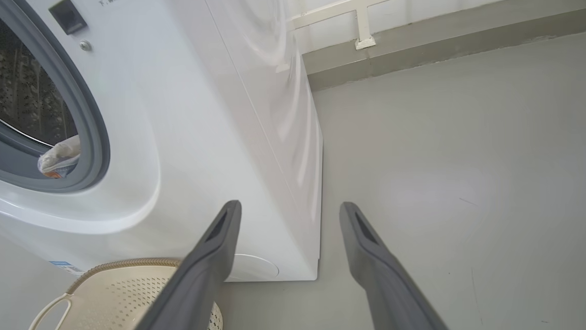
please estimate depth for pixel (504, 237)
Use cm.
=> 40 cm
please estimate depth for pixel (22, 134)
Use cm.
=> 37 cm
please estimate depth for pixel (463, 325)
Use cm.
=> 33 cm
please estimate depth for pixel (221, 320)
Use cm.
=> 42 cm
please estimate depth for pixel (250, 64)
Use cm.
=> 27 cm
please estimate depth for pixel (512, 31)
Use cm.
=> 75 cm
